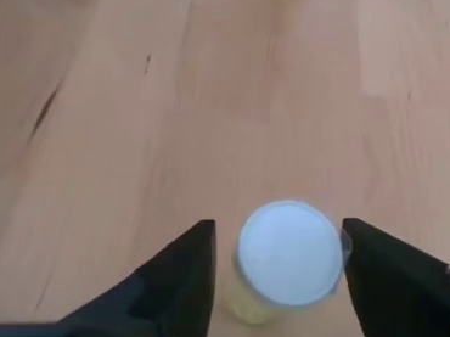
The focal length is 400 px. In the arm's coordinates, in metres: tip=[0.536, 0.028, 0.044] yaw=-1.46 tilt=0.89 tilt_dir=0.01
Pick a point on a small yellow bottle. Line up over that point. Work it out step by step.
Small yellow bottle: at (281, 260)
Spot straight below the gripper: (289, 236)
Offset right in the image ≈ -0.005 m
Offset up in the image ≈ -0.012 m
Image right, in the arm's axes = (cos(yaw), sin(yaw)) = (cos(-1.46), sin(-1.46)) = (0.111, -0.994)
Image up, in the arm's axes = (-sin(yaw), cos(yaw)) = (0.994, 0.111)
Move = offset right × image right + offset up × image up = -0.005 × (0.111, -0.994) + (-0.012) × (0.994, 0.111) = (-0.012, 0.004) m
Target = tip + move = (0.536, 0.028) + (-0.012, 0.004) = (0.524, 0.032) m
Length of the move = √((-0.012)² + 0.004²) = 0.013 m
Lined up to begin with (within 0.02 m)? 0.013 < 0.02, so yes
